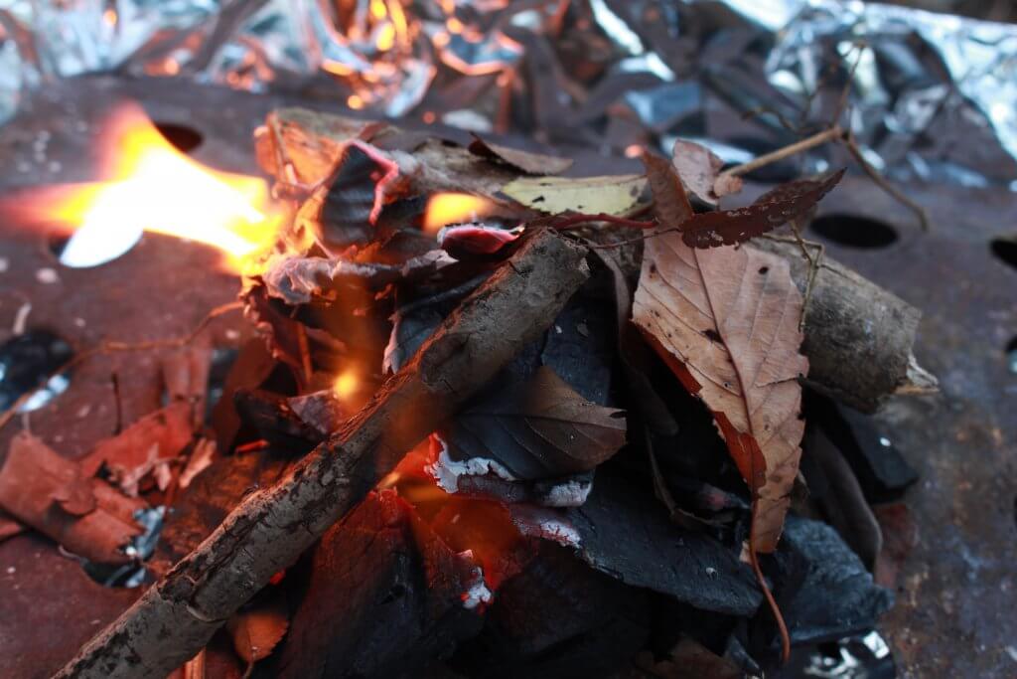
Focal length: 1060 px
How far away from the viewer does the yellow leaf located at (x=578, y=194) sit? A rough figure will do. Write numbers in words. two hundred sixty-eight millimetres
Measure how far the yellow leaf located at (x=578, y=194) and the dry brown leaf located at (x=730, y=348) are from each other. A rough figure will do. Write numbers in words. fifty-six millimetres
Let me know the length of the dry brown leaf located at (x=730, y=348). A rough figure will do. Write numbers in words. ninety-four millimetres
